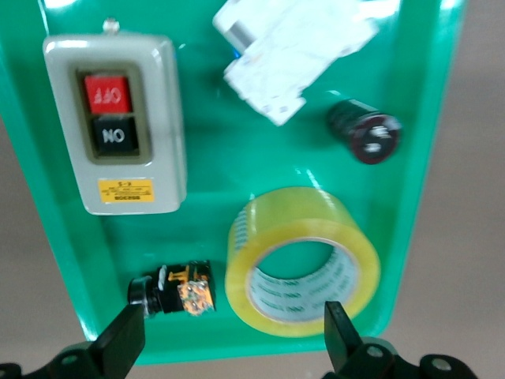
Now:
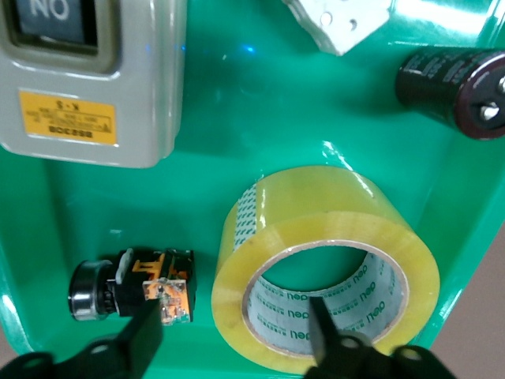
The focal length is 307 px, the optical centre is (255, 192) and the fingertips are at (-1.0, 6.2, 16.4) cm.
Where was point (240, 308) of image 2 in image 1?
[245, 293]
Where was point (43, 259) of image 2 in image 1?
[105, 281]
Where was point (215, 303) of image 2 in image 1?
[228, 292]
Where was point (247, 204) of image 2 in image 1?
[241, 221]
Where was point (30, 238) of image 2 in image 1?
[95, 267]
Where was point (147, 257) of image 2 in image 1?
[177, 269]
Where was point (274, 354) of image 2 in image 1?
[276, 323]
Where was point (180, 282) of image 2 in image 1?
[203, 283]
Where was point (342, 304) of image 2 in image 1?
[322, 283]
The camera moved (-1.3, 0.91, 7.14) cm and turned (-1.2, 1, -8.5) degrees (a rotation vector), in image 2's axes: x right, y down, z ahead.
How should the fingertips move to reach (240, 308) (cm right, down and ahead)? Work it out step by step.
Same point in image 1: (245, 293)
Lens distortion: small
With the camera's turn undone = (245, 293) rotated by (1.2, -1, 8.5) degrees = (225, 283)
Parallax in y = 283 - 308 = -25 px
Pixels from centre = 283 - 192 = 91 px
Depth = (focal length * move down - pixels from centre * move ahead) / parallax = (307 * 0.91 - 91 * 7.14) / (-25) = (279.37 - 649.74) / (-25) = -370.37 / (-25) = 14.8 cm
Right of the camera = (x - centre x) * depth / focal length = (240 - 255) * 14.8 / 307 = -0.7 cm
Down from the camera = (y - centre y) * depth / focal length = (308 - 192) * 14.8 / 307 = 5.6 cm
From the fingertips = (right, down, depth) - fingertips = (-0.7, 5.6, 14.8) - (-1.0, 6.2, 16.4) = (0.3, -0.6, -1.6) cm
Is that point where the fingertips would close? yes
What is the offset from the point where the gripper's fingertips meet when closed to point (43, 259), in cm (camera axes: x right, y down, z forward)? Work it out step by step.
Same point in image 1: (105, 281)
Lens distortion: small
With the camera's turn undone = (105, 281) rotated by (1.2, -1, 8.5) degrees = (88, 251)
Parallax in x = 88 - 43 = 45 px
Pixels from centre = 88 - 255 = -167 px
Depth = (focal length * move right - pixels from centre * move ahead) / parallax = (307 * (-1.3) - (-167) * 7.14) / 45 = (-399.1 - (-1192.38)) / 45 = 793.28 / 45 = 17.6 cm
Right of the camera: about -12.3 cm
Down from the camera: about 3.9 cm
From the fingertips = (right, down, depth) - fingertips = (-12.3, 3.9, 17.6) - (-1.0, 6.2, 16.4) = (-11.3, -2.3, 1.2) cm
Is that point where the fingertips would close? no
